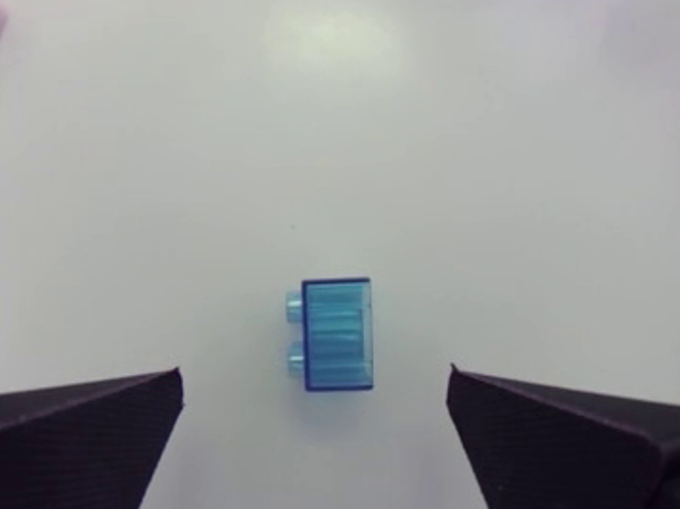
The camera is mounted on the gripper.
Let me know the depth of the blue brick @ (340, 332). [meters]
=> About 0.118 meters.
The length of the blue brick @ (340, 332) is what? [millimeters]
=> About 30 millimeters.
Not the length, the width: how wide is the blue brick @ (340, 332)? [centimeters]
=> About 1.9 centimeters.
